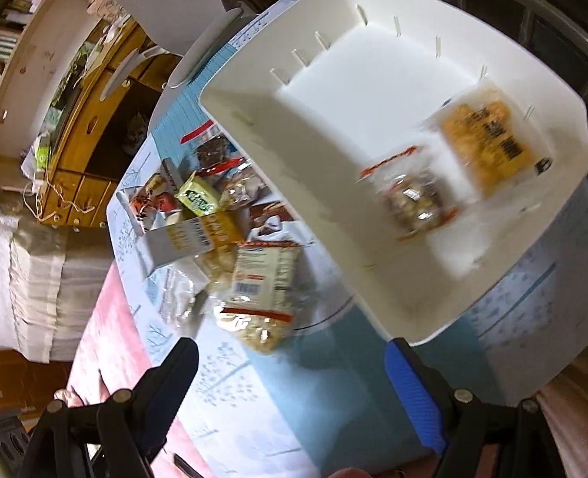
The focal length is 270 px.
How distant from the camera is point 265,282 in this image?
25.6 centimetres

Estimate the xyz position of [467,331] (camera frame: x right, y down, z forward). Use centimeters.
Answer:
(15.9, 8.0, 19.4)

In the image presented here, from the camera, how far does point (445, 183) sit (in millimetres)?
219

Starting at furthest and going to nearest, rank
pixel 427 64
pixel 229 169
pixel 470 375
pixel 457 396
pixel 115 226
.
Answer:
pixel 115 226, pixel 229 169, pixel 427 64, pixel 470 375, pixel 457 396

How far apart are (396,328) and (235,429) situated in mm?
290

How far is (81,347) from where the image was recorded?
2.863 feet

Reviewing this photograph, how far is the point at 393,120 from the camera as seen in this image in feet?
0.808

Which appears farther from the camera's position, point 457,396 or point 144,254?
point 144,254

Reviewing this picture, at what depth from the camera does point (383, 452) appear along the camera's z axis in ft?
0.680

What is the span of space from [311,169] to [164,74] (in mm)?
1016

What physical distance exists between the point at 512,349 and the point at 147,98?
1817 mm

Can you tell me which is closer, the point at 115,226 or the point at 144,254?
the point at 144,254

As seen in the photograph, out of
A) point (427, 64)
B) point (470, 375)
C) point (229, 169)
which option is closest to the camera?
point (470, 375)

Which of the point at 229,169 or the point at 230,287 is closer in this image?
the point at 230,287

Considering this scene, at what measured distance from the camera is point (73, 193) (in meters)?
0.952

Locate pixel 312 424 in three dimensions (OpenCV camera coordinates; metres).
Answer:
(0.022, 0.210, 0.249)

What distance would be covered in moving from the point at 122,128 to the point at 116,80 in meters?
0.769

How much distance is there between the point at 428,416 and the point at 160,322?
1.386ft

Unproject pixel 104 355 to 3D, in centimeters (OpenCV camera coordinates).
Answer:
(-71.9, 41.4, 74.0)

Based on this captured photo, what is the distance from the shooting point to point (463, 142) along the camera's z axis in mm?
179

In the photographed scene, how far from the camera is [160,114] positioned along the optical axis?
31.12 inches

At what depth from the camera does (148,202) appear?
0.327 metres

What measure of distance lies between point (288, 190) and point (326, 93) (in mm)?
159
